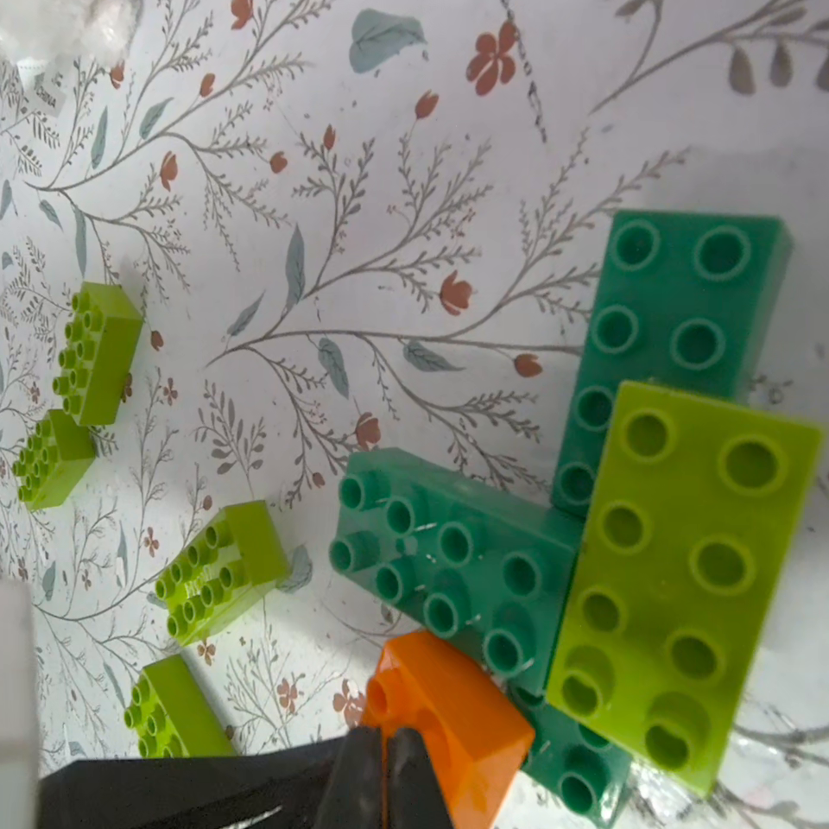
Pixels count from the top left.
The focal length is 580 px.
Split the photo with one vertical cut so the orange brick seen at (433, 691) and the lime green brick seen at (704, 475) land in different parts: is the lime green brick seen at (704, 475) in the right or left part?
right

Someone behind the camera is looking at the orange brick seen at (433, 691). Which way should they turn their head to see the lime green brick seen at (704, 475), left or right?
right

